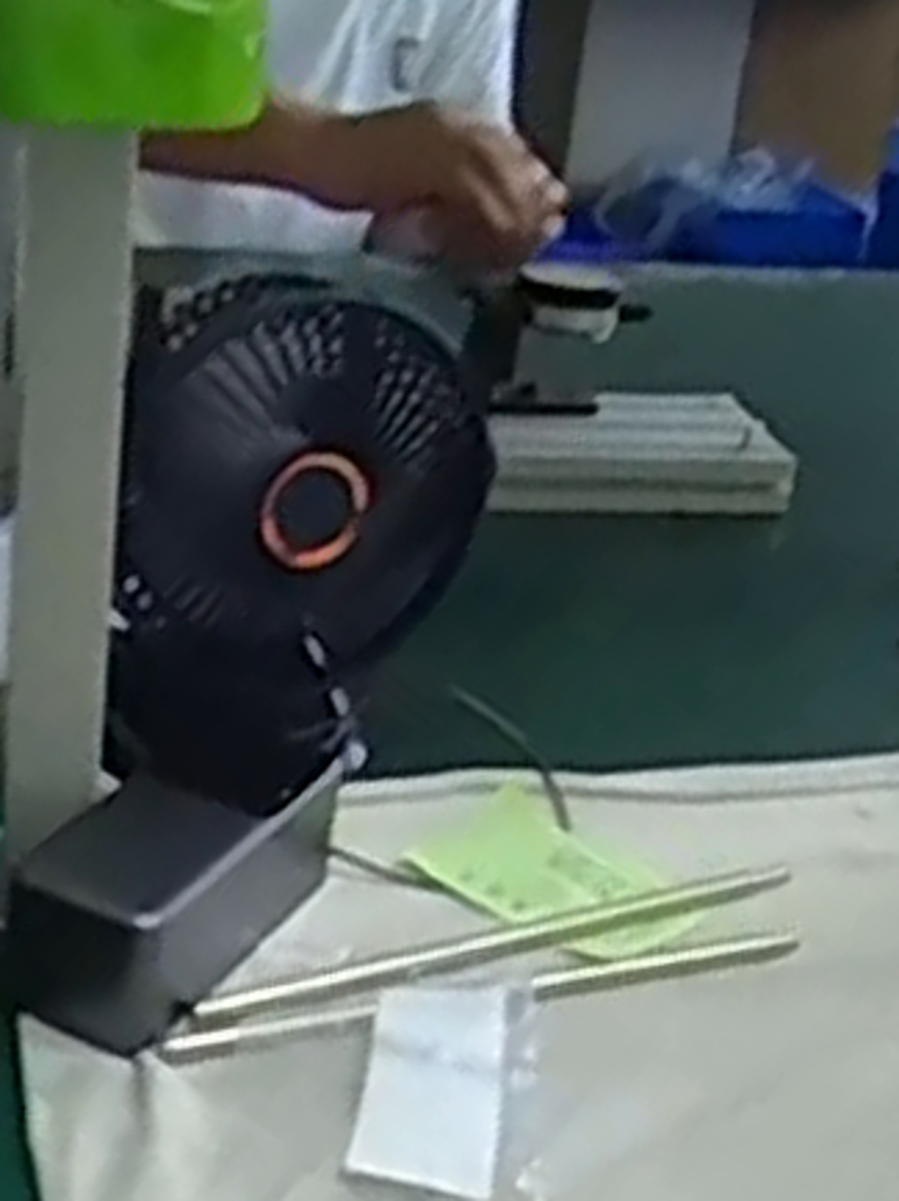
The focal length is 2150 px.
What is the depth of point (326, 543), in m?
0.749
